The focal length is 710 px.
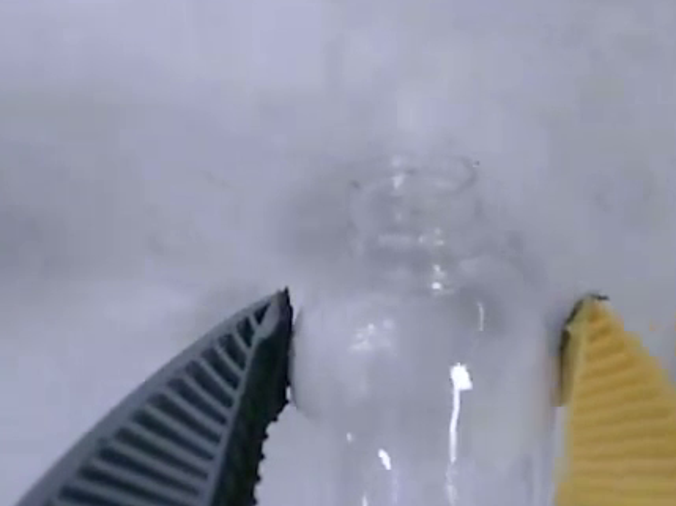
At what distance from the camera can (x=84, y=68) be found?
0.368ft

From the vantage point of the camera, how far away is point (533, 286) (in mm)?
129

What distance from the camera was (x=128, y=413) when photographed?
0.321ft

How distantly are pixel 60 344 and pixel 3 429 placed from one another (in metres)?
0.026

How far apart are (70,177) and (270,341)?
0.145ft

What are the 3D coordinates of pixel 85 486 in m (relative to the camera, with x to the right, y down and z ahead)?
(-0.030, 0.027, 0.087)

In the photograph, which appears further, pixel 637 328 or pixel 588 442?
pixel 637 328

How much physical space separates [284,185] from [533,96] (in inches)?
1.74

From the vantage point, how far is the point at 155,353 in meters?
0.140

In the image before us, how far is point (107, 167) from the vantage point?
121mm

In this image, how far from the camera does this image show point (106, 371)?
142mm

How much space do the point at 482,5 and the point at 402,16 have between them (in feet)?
0.041

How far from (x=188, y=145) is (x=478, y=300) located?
0.189 ft

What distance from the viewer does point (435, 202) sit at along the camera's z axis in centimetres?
12.3

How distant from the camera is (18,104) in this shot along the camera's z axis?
0.115 metres

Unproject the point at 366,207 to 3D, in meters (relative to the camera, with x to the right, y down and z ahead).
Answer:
(0.005, -0.008, 0.123)

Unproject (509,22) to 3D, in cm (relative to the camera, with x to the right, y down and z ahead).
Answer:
(2.7, -3.6, 10.8)

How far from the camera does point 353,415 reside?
0.135 metres

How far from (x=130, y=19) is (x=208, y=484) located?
0.069 metres
